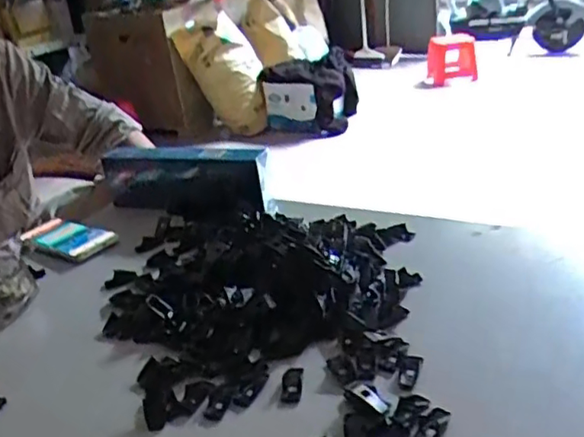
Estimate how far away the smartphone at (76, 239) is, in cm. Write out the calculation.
Opposite edges: (21, 238), (118, 238)
Actual size across the line of sight ≈ 14.7 cm
Size in the image = 118 − 21 = 97 px
Focal length ≈ 590 px
Depth = focal length × actual size / size in the image = 590 × 14.7 / 97 = 89.4 cm
